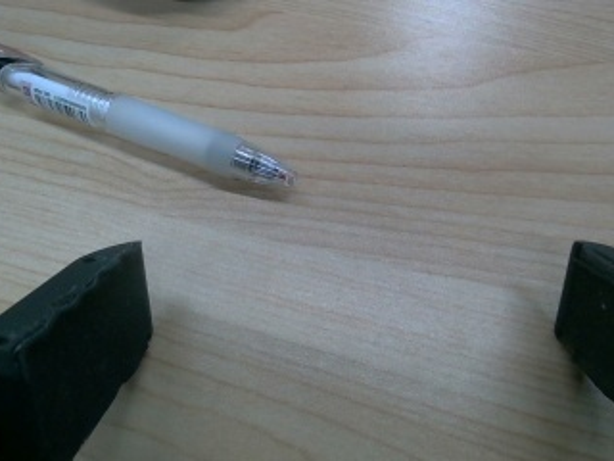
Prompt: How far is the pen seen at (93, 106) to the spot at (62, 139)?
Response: I'd say 0.6 in.

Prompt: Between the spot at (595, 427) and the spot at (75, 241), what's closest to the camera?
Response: The spot at (595, 427), I think.

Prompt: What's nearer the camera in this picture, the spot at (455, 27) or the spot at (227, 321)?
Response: The spot at (227, 321) is nearer the lens.

